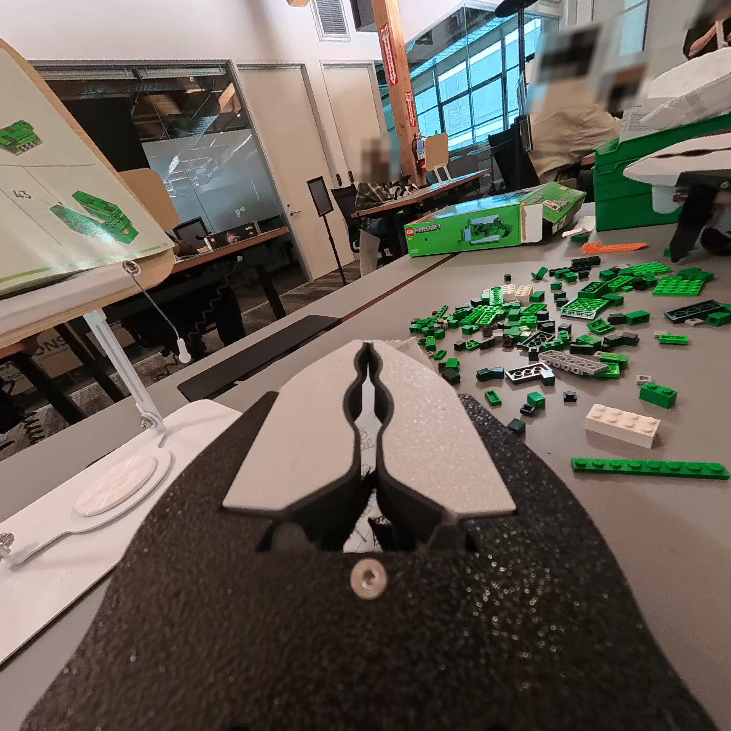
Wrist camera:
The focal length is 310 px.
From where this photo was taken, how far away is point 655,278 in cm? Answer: 32.9 centimeters
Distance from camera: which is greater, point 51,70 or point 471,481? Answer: point 51,70
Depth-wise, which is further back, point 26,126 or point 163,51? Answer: point 163,51
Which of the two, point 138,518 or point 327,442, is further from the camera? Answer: point 138,518
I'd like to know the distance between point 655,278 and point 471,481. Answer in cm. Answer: 40.4 centimeters
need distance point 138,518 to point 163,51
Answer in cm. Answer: 439.3 centimeters
